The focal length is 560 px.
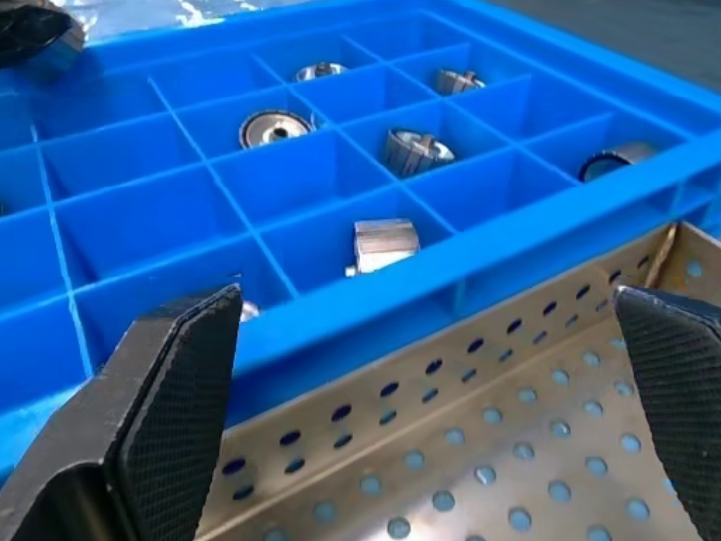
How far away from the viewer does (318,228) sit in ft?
0.612

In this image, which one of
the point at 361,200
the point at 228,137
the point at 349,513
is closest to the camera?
the point at 349,513

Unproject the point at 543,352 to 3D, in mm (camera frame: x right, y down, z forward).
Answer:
(62, 28, 188)

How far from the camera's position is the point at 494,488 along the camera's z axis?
0.157 metres

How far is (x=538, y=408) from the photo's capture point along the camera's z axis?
0.575 feet

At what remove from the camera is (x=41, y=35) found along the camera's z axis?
8.78 inches

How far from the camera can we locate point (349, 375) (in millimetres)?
137

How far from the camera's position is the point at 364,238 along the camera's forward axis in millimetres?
174

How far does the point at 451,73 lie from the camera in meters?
0.286

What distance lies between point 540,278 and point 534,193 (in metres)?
0.063

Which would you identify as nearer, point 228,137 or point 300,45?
point 228,137

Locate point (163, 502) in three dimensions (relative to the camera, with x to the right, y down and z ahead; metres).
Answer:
(-0.023, 0.028, 0.066)

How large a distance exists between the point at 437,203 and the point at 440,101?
2.62 inches

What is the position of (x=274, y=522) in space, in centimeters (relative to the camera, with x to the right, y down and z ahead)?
(-2.3, 6.7, 15.0)

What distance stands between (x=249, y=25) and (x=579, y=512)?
0.264 meters

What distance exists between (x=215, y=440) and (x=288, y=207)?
0.157 metres

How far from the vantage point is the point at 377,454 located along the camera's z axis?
0.538ft

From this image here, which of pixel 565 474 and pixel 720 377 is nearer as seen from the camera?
pixel 720 377

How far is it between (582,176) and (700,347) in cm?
15.4

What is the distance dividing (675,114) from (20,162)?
0.259 metres

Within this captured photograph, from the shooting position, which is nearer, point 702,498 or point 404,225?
point 702,498

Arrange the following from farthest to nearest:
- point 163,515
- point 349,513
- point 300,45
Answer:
point 300,45 > point 349,513 > point 163,515

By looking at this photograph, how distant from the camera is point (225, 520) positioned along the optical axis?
14.8 cm
